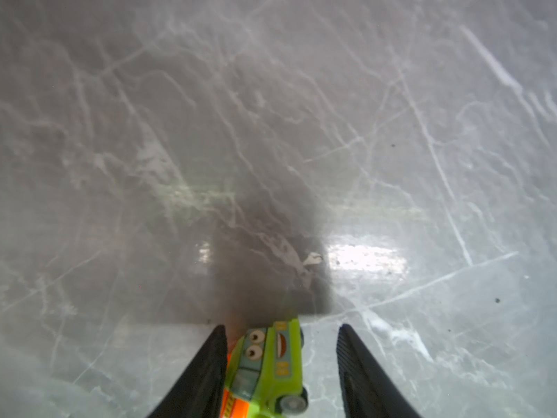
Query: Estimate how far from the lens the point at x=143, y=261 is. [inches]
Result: around 3.8 inches
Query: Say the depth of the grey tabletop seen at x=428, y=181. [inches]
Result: around 3.6 inches
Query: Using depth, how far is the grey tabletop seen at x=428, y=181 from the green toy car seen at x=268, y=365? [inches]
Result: around 3.5 inches
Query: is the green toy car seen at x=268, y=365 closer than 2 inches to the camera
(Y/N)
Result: N
